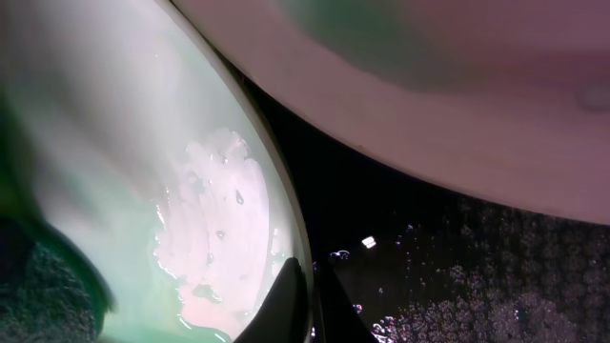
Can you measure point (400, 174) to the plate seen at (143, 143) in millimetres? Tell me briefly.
Somewhere around 78 millimetres.
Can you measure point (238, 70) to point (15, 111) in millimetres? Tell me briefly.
Somewhere around 83 millimetres.
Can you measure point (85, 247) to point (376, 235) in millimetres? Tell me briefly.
Somewhere around 115 millimetres.
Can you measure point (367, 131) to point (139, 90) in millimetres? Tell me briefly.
Somewhere around 65 millimetres.
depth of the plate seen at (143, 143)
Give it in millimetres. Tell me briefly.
The plate seen at (143, 143) sits about 95 millimetres away.
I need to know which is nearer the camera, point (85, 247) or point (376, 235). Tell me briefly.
Looks like point (376, 235).
